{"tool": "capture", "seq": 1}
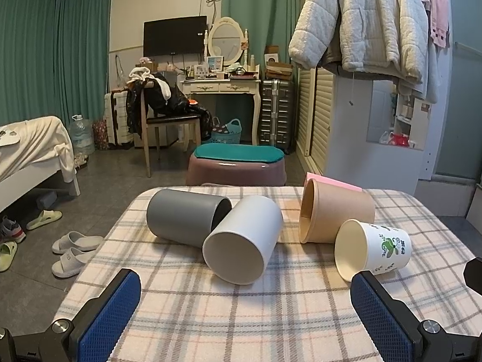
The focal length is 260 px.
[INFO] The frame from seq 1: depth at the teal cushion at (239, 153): 871 mm.
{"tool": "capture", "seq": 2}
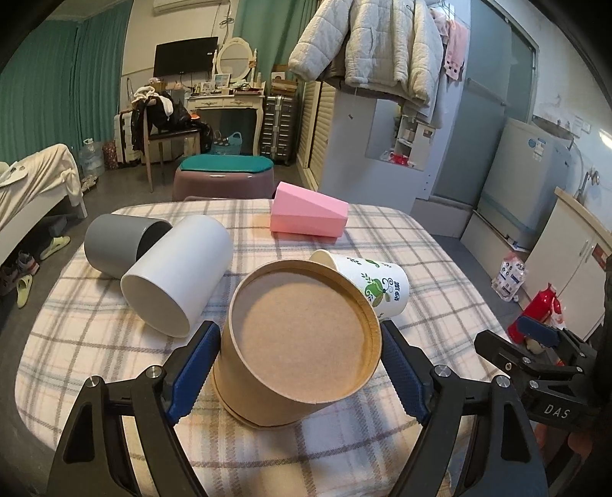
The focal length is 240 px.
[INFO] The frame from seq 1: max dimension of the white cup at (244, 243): 115 mm.
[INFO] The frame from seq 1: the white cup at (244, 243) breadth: 64 mm.
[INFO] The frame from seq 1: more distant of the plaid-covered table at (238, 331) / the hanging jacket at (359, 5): The hanging jacket.
